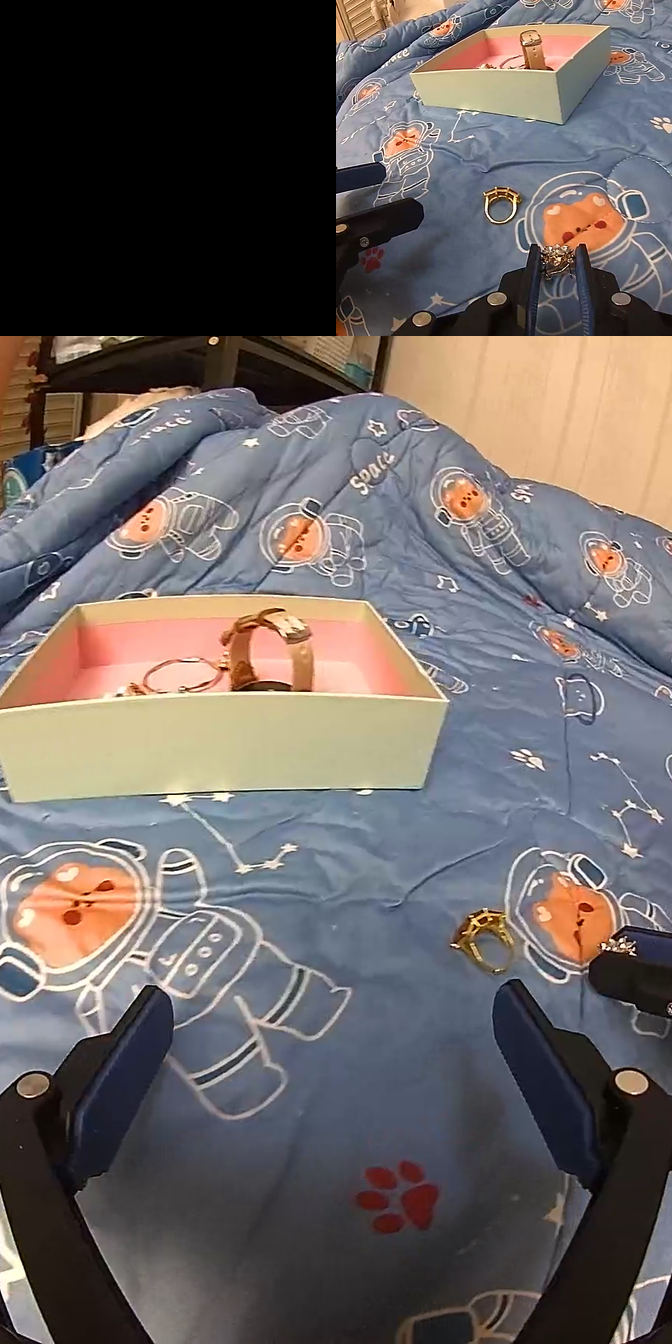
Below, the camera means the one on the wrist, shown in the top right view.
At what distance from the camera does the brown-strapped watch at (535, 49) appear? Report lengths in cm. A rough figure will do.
In camera coordinates, the brown-strapped watch at (535, 49) has a depth of 23 cm.
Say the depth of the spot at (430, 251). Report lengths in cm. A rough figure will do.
Seen from the camera, the spot at (430, 251) lies at a depth of 15 cm.
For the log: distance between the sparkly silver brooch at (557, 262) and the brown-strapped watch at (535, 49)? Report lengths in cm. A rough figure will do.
Going straight from the sparkly silver brooch at (557, 262) to the brown-strapped watch at (535, 49) covers 21 cm.
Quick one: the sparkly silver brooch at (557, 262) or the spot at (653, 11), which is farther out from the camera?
Of the spot at (653, 11) and the sparkly silver brooch at (557, 262), the more distant from the viewpoint is the spot at (653, 11).
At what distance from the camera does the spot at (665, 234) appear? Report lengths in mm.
The spot at (665, 234) is at a depth of 114 mm.
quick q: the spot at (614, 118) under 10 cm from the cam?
no
